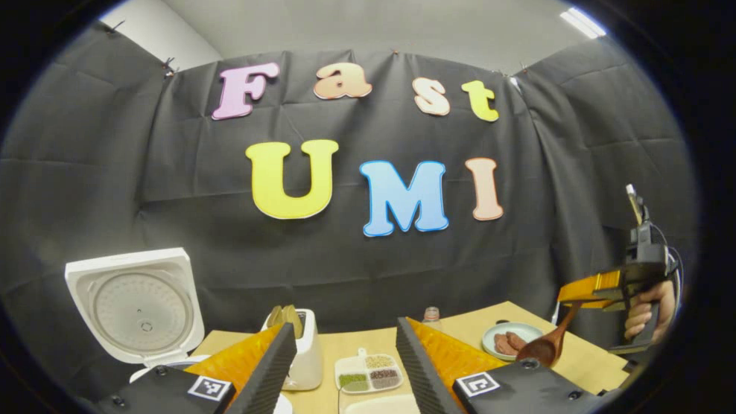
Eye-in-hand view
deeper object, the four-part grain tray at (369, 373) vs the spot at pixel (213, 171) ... spot at pixel (213, 171)
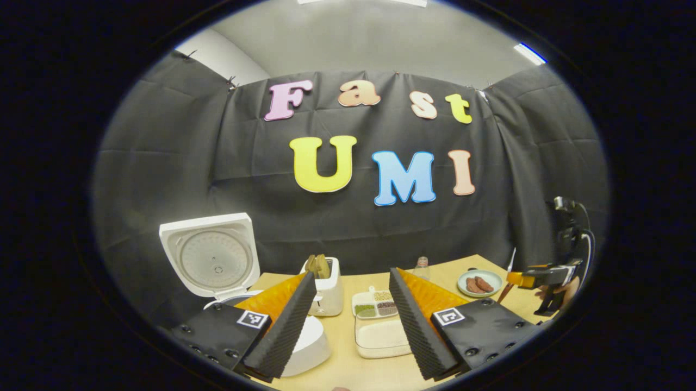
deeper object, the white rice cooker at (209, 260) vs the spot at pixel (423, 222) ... spot at pixel (423, 222)
